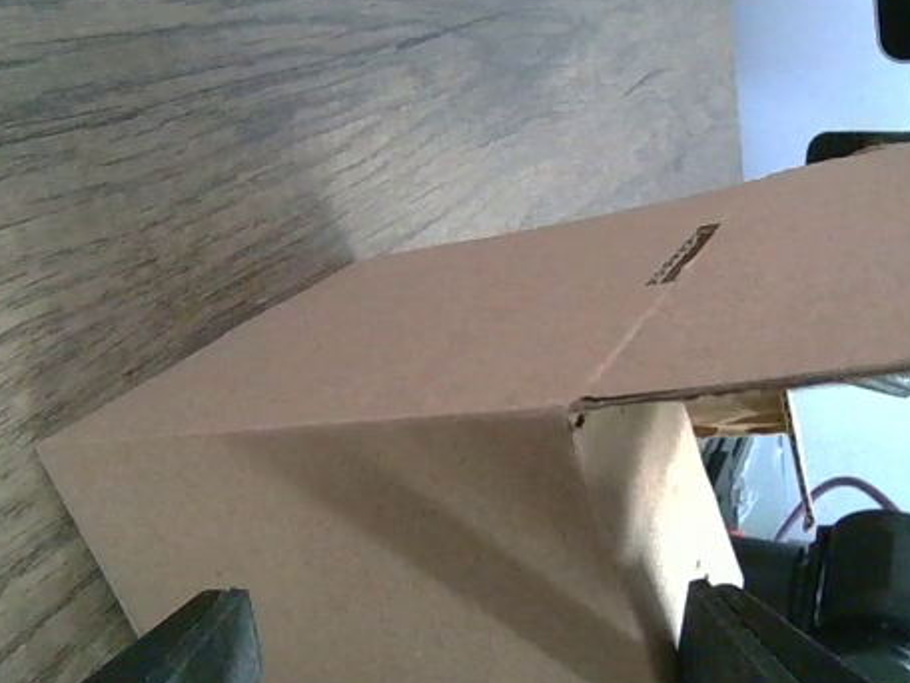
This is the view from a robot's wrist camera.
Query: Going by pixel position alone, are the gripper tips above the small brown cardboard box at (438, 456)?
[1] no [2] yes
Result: 1
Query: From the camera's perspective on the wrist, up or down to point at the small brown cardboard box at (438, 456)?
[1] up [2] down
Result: 1
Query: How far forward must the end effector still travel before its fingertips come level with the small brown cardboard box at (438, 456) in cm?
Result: 0.9 centimeters
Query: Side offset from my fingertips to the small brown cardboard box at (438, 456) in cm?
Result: 0.4 centimeters left
